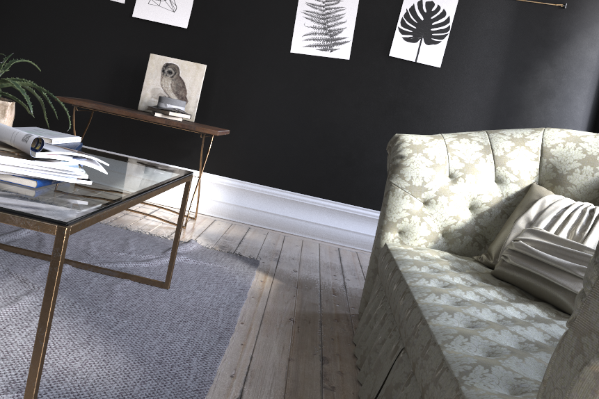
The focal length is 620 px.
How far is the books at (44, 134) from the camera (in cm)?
265.8
